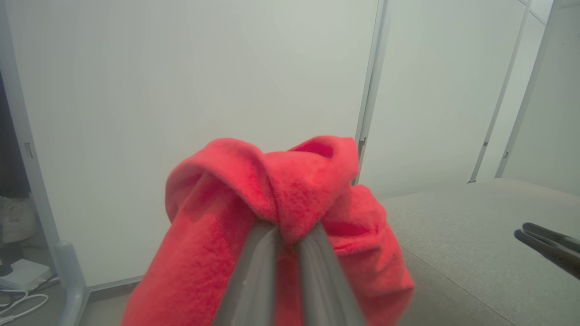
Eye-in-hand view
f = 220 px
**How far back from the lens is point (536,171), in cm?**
116.3cm

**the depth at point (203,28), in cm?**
54.4cm

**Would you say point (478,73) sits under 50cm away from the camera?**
no

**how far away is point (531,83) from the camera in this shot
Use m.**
1.156m

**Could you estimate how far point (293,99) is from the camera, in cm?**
72.7cm

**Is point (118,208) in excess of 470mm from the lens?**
yes

